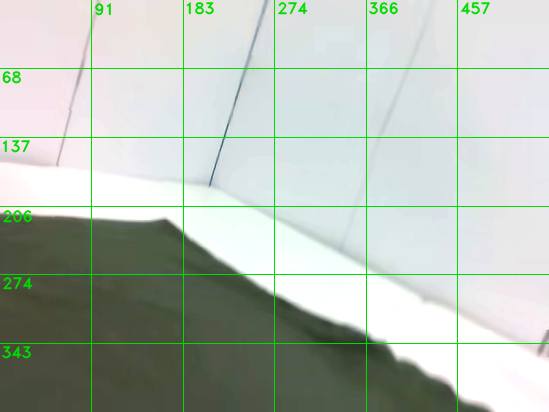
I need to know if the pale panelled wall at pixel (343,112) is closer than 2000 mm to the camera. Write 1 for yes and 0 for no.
1

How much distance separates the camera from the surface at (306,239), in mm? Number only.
993

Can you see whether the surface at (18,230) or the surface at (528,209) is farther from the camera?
surface at (528,209)

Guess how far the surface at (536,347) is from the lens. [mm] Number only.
749

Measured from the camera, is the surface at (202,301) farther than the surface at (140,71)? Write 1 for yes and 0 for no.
0

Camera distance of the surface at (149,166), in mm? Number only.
1047

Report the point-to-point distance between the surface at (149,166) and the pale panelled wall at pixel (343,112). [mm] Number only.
395

